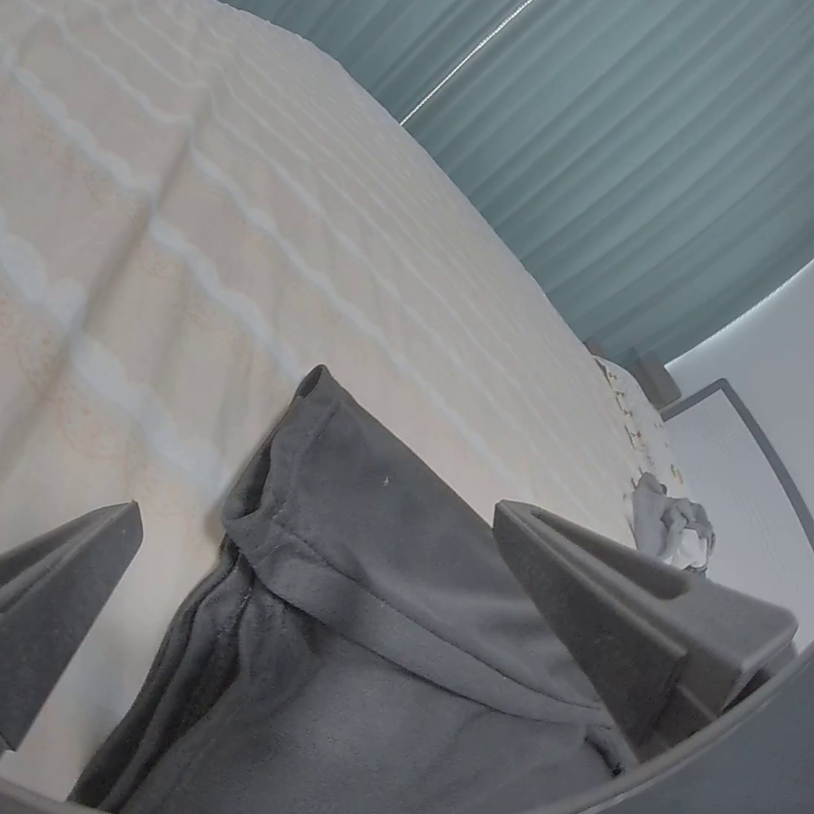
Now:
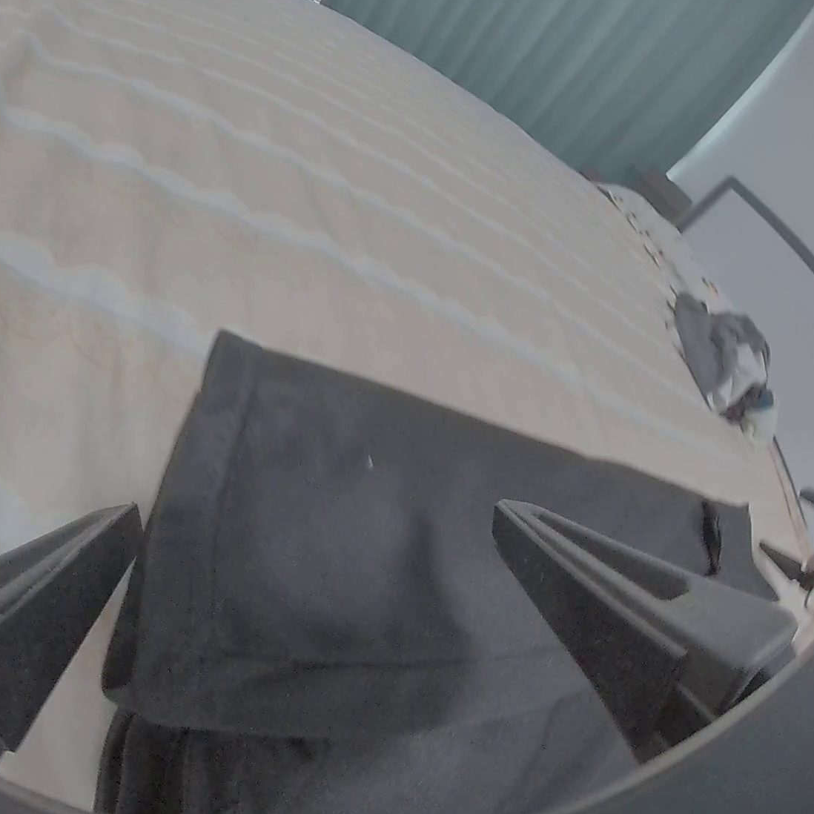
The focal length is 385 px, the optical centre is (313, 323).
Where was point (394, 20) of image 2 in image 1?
[461, 162]
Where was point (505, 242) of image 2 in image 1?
[502, 380]
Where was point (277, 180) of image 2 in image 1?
[358, 280]
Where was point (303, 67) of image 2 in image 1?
[386, 191]
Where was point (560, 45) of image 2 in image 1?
[598, 225]
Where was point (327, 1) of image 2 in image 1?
[410, 128]
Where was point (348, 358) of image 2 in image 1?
[381, 418]
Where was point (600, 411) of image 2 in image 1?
hidden
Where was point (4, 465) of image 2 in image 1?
[170, 396]
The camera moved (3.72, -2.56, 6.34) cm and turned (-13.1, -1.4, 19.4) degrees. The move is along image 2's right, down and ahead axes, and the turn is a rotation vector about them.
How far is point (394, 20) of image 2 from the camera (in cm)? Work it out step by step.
Same point in image 1: (461, 162)
Lens distortion: too large to triangulate
Estimated depth ≈ 117.3 cm
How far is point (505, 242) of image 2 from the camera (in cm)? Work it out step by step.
Same point in image 1: (502, 380)
Lens distortion: too large to triangulate
Estimated depth ≈ 32.1 cm
